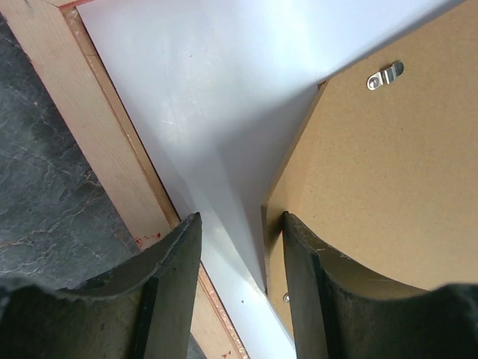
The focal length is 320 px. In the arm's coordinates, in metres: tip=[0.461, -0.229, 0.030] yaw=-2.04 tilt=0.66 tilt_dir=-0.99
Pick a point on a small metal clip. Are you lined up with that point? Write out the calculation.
Small metal clip: at (383, 78)
Spot straight below the gripper: (227, 205)
Offset right in the picture ≈ 0.084 m
Offset up in the picture ≈ 0.062 m
Picture right, in the arm's axes = (cos(yaw), sin(yaw)) = (cos(-2.04), sin(-2.04)) = (-0.452, -0.892)
Picture up, in the arm's axes = (-sin(yaw), cos(yaw)) = (0.892, -0.452)
Move = offset right * picture right + offset up * picture up = 0.084 * (-0.452, -0.892) + 0.062 * (0.892, -0.452) = (0.017, -0.103) m
Target = tip + move = (0.461, -0.229) + (0.017, -0.103) = (0.478, -0.332) m
Length of the move = sqrt(0.017^2 + (-0.103)^2) = 0.104 m
Lined up (within 0.02 m)? 0.104 >= 0.02, so no
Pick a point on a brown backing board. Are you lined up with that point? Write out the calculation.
Brown backing board: at (425, 179)
Spot straight below the gripper: (227, 205)
Offset right in the picture ≈ 0.129 m
Offset up in the picture ≈ 0.000 m
Picture right, in the arm's axes = (cos(yaw), sin(yaw)) = (cos(-2.04), sin(-2.04)) = (-0.452, -0.892)
Picture up, in the arm's axes = (-sin(yaw), cos(yaw)) = (0.892, -0.452)
Move = offset right * picture right + offset up * picture up = 0.129 * (-0.452, -0.892) + 0.000 * (0.892, -0.452) = (-0.058, -0.115) m
Target = tip + move = (0.461, -0.229) + (-0.058, -0.115) = (0.403, -0.344) m
Length of the move = sqrt((-0.058)^2 + (-0.115)^2) = 0.129 m
Lined up (within 0.02 m)? 0.129 >= 0.02, so no
